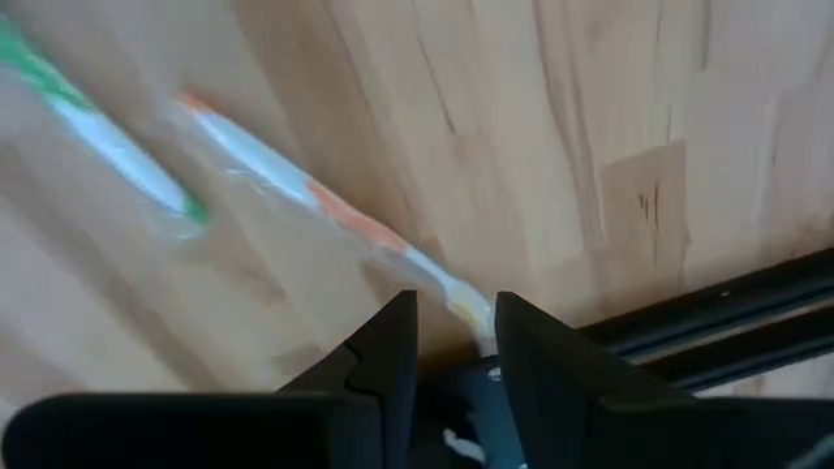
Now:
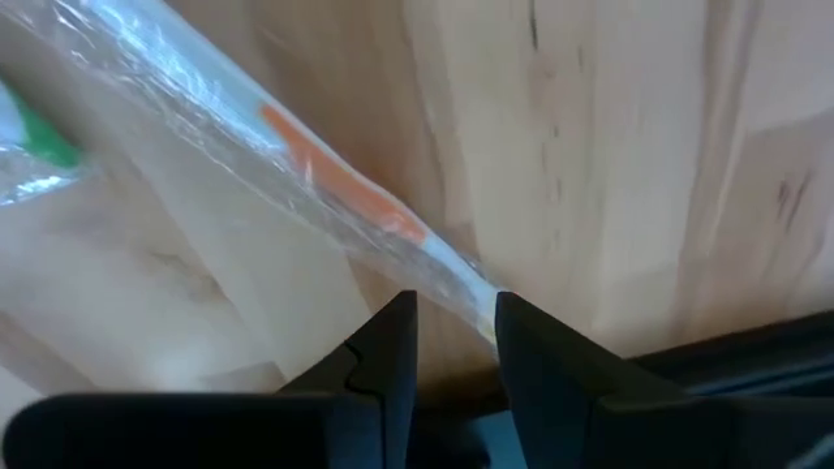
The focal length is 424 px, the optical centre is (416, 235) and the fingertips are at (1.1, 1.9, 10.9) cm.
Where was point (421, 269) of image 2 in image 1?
[407, 270]
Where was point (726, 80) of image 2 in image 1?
[576, 136]
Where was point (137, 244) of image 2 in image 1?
[233, 265]
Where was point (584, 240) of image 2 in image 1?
[514, 243]
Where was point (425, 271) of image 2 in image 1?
[410, 271]
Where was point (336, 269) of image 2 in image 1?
[353, 273]
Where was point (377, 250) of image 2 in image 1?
[378, 260]
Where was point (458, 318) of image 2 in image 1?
[438, 303]
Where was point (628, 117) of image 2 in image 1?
[520, 164]
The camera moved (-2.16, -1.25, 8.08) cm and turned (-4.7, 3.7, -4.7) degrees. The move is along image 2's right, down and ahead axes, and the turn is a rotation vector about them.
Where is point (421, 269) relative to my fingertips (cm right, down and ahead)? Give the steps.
Match in image 1: (407, 270)
Lens distortion: small
With the camera's turn undone = (407, 270) rotated by (4.7, -3.7, 4.7) degrees = (378, 233)
Shift in x = 378 - 421 = -43 px
Pixels from centre = 378 - 416 = -38 px
Depth = (focal length × move right - pixels from centre × move ahead) / shift = (424 × (-2.16) - (-38) × 8.08) / (-43) = (-915.84 - (-307.04)) / (-43) = -608.8 / (-43) = 14.2 cm
Right of the camera = (x - centre x) × depth / focal length = (421 - 416) × 14.2 / 424 = 0.2 cm
Down from the camera = (y - centre y) × depth / focal length = (269 - 235) × 14.2 / 424 = 1.1 cm
Offset = (right, down, depth) - fingertips = (0.2, 1.1, 14.2) - (1.1, 1.9, 10.9) = (-0.9, -0.8, 3.3) cm
Between the fingers? no
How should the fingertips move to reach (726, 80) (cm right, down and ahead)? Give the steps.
Match in image 1: (576, 136)
Lens distortion: small
With the camera's turn undone = (576, 136) rotated by (4.7, -3.7, 4.7) degrees = (557, 114)
Shift in x = 557 - 726 = -169 px
Pixels from centre = 557 - 416 = 141 px
Depth = (focal length × move right - pixels from centre × move ahead) / shift = (424 × (-2.16) - 141 × 8.08) / (-169) = (-915.84 - 1139.28) / (-169) = -2055.12 / (-169) = 12.2 cm
Right of the camera = (x - centre x) × depth / focal length = (726 - 416) × 12.2 / 424 = 8.9 cm
Down from the camera = (y - centre y) × depth / focal length = (80 - 235) × 12.2 / 424 = -4.5 cm
Offset = (right, down, depth) - fingertips = (8.9, -4.5, 12.2) - (1.1, 1.9, 10.9) = (7.8, -6.4, 1.3) cm
Between the fingers? no
